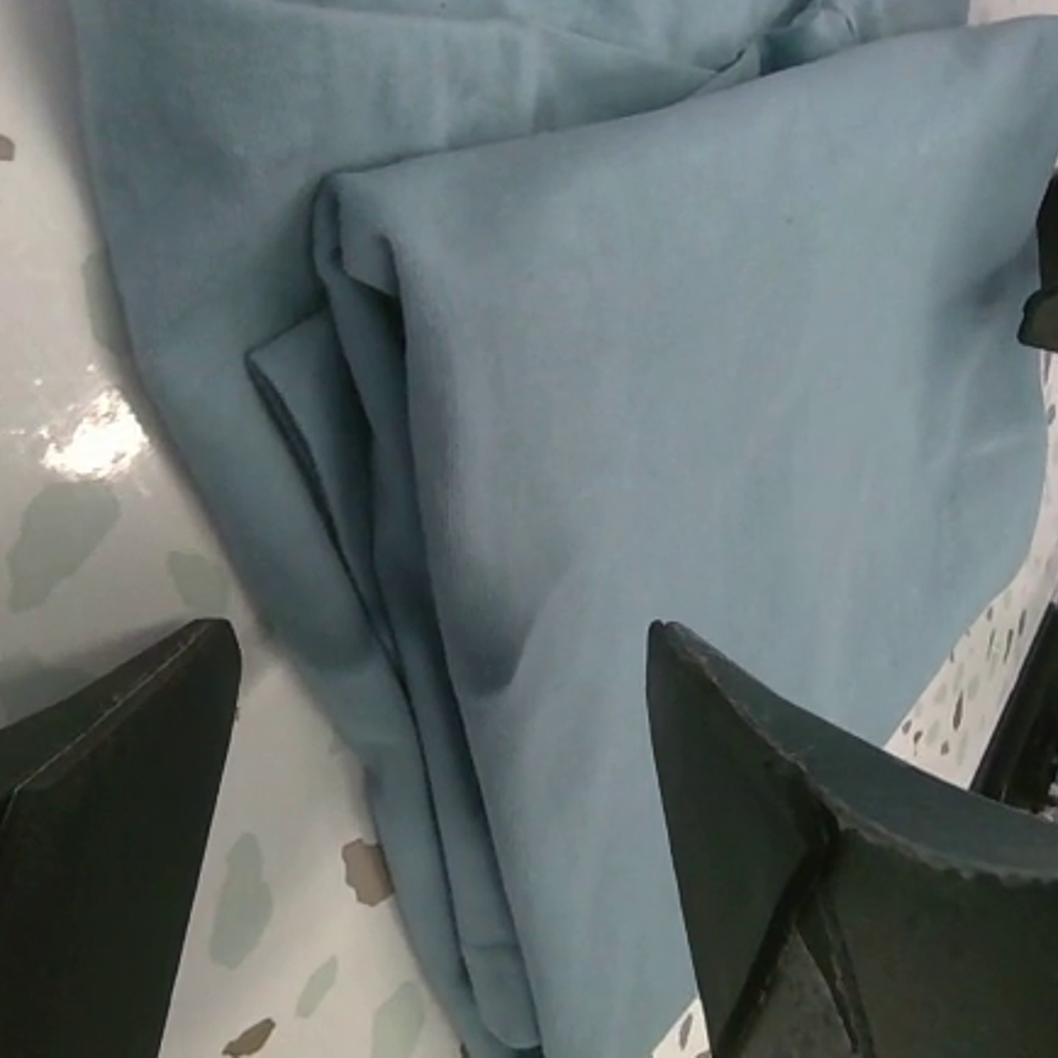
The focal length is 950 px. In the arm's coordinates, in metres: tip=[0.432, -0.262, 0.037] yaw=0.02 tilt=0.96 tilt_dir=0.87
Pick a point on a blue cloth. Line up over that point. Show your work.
Blue cloth: at (557, 332)
Going straight down, the gripper lands at: (373, 614)
Offset right in the image ≈ 0.026 m
Offset up in the image ≈ 0.047 m
Image right, in the arm's axes = (cos(yaw), sin(yaw)) = (cos(0.02), sin(0.02)) = (1.000, 0.020)
Image up, in the arm's axes = (-sin(yaw), cos(yaw)) = (-0.020, 1.000)
Move = offset right · image right + offset up · image up = 0.026 · (1.000, 0.020) + 0.047 · (-0.020, 1.000) = (0.025, 0.048) m
Goal = tip + move = (0.432, -0.262) + (0.025, 0.048) = (0.457, -0.214) m
Length of the move = √(0.025² + 0.048²) = 0.054 m
Lined up already (within 0.02 m)? 0.054 ≥ 0.02, so no
